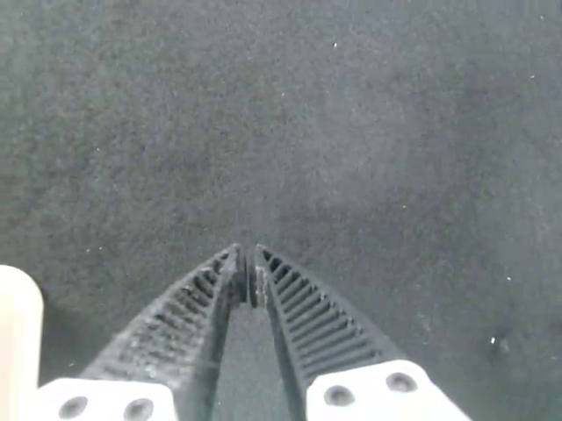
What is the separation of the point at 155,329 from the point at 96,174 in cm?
10.7

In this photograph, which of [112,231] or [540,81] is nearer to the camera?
[112,231]

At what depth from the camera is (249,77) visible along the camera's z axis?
0.195 meters

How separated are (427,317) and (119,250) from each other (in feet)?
0.473

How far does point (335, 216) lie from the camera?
0.620ft

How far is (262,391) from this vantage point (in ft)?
0.560

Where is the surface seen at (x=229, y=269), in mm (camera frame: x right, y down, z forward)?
(-18, 18, 118)

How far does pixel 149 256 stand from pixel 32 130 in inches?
3.03

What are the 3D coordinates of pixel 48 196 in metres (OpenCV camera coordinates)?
(-0.103, -0.006, 0.171)

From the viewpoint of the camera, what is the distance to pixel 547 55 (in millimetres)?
227

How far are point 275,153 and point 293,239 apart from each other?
4.2cm

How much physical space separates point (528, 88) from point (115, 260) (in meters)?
0.231

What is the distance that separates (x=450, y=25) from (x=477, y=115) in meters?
0.053

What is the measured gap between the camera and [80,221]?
17.1 cm

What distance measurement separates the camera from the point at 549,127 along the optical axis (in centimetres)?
22.1

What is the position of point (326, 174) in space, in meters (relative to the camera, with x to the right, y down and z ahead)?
(0.018, -0.017, 0.192)

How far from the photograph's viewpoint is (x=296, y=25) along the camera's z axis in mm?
204

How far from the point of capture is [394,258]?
19.1 cm

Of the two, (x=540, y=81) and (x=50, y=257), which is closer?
(x=50, y=257)

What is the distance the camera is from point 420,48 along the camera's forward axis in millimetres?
213
